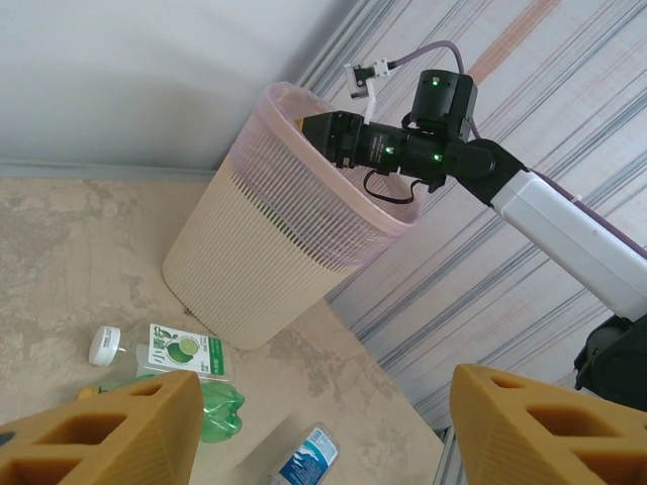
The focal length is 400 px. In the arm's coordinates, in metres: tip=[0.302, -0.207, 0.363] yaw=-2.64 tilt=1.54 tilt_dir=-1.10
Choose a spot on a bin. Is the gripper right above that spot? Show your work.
Bin: pixel (263, 263)
Spot straight below the gripper: below the image
Error right in the image ≈ 0.054 m
Error up in the image ≈ 0.343 m
Image right, in the arm's axes = (cos(yaw), sin(yaw)) = (cos(-2.64), sin(-2.64)) = (-0.877, -0.481)
Image up, in the arm's axes = (-sin(yaw), cos(yaw)) = (0.481, -0.877)
Move = error right × image right + error up × image up = 0.054 × (-0.877, -0.481) + 0.343 × (0.481, -0.877) = (0.118, -0.327) m
New position = tip + move = (0.302, -0.207) + (0.118, -0.327) = (0.420, -0.534) m
Distance to move = √(0.118² + (-0.327)²) = 0.348 m
Lined up (within 0.02 m)? 0.348 ≥ 0.02, so no
